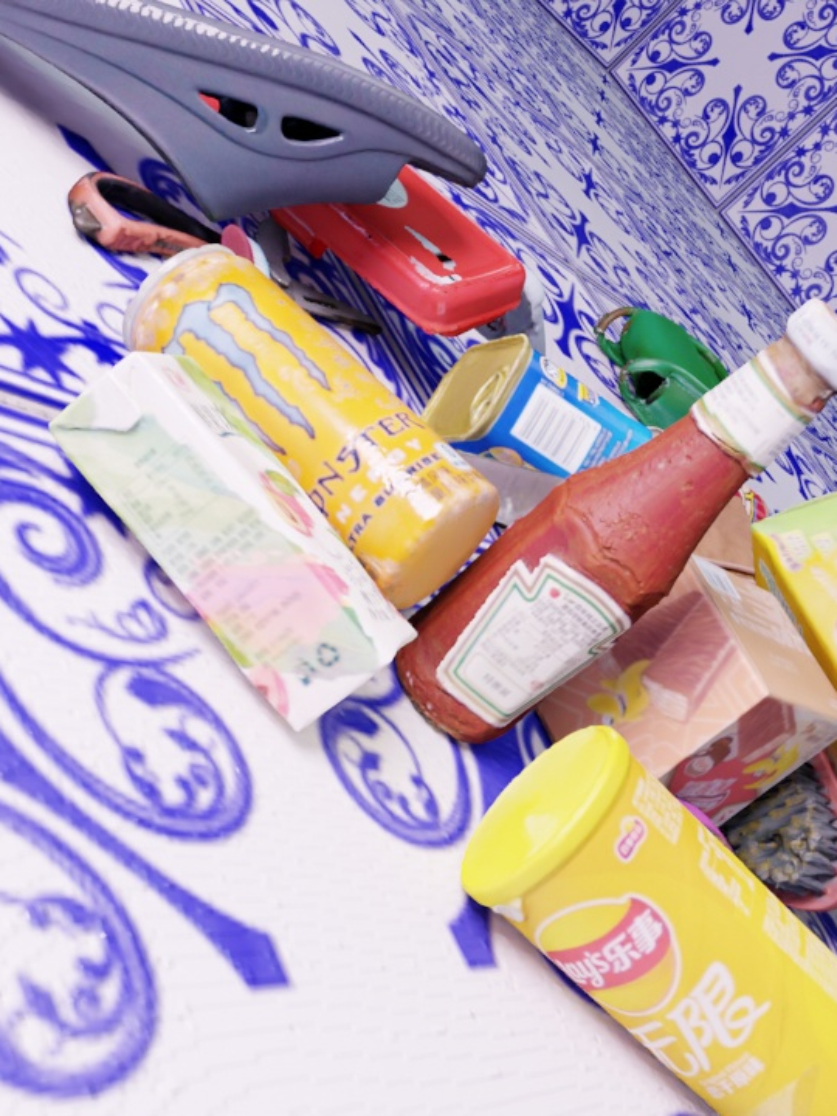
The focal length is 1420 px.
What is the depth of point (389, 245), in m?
0.729
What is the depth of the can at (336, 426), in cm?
51.7
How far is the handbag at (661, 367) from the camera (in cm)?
117.1
